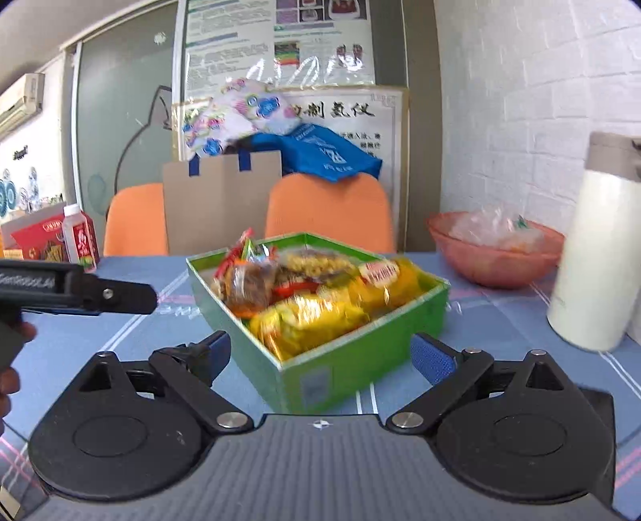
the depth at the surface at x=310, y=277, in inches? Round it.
Close to 12 inches.
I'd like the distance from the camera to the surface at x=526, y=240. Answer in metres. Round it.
Around 0.35 metres.
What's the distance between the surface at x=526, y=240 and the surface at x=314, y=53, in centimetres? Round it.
99 centimetres
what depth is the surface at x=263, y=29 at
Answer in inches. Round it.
Roughly 34 inches from the viewpoint.
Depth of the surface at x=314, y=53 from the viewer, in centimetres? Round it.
It's about 92 centimetres away.
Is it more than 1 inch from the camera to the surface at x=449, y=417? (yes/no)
yes
